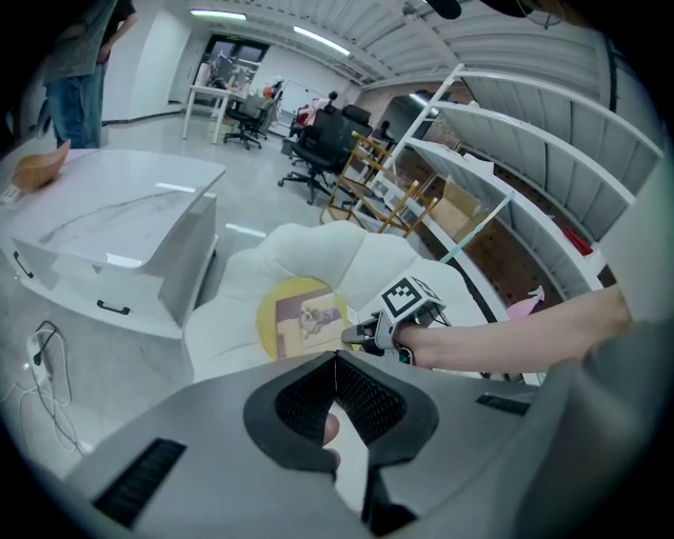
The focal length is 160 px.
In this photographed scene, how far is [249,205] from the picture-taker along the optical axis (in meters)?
1.081

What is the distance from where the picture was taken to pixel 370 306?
0.578m

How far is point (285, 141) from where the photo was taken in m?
2.437

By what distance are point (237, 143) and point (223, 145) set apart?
38.4cm

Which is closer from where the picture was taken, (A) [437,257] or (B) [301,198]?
(A) [437,257]

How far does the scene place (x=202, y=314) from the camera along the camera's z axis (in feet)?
1.069

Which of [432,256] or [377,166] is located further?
[432,256]

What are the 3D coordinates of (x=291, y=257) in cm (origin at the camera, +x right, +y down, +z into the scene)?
(-15.4, -4.8, 53.6)

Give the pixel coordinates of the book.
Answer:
(305, 316)

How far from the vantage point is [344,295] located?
0.624 m

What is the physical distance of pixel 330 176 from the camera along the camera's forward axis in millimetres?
2283

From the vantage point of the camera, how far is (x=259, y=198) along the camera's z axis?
3.979 feet

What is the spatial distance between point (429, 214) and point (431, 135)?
1649 millimetres

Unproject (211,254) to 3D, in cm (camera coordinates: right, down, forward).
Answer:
(-54.2, -7.5, 59.0)

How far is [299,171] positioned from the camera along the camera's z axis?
7.185 ft

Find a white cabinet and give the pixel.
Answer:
[116,231]

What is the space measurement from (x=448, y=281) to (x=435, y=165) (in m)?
1.387

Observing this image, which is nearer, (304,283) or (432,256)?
(304,283)

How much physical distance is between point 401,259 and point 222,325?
59.4cm
